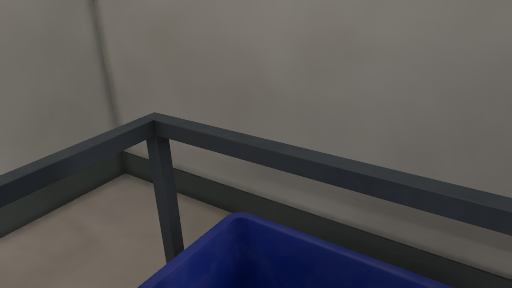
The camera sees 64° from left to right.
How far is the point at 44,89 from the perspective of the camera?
4.451 feet

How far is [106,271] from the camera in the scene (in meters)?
1.169

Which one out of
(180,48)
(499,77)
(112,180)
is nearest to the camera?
(499,77)

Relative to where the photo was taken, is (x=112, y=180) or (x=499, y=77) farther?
(x=112, y=180)

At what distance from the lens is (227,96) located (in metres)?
1.238

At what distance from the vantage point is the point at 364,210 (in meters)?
1.108

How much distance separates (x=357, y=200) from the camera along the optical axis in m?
1.109

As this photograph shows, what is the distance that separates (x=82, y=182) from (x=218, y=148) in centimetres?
108.5

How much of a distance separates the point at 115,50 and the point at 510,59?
1.208m

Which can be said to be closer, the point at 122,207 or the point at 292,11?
the point at 292,11

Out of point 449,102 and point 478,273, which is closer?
point 449,102

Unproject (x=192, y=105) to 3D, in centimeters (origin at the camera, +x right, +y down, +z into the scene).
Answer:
(-20.7, -12.6, 133.9)

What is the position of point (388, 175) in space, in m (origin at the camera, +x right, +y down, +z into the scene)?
(0.163, 0.039, 0.504)

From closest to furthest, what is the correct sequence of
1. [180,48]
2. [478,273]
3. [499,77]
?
[499,77] < [478,273] < [180,48]

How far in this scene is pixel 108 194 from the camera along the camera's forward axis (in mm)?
1554

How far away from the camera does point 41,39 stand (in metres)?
1.315

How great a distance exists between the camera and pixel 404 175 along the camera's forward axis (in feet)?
1.647

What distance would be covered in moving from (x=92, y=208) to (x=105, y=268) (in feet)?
1.153

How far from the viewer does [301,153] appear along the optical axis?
0.568m

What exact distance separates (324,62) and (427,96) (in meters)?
0.255

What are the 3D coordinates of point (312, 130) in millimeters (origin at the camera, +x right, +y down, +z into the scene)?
(153, -36, 1109)

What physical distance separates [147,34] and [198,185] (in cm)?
54.0

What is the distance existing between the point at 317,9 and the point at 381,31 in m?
0.163
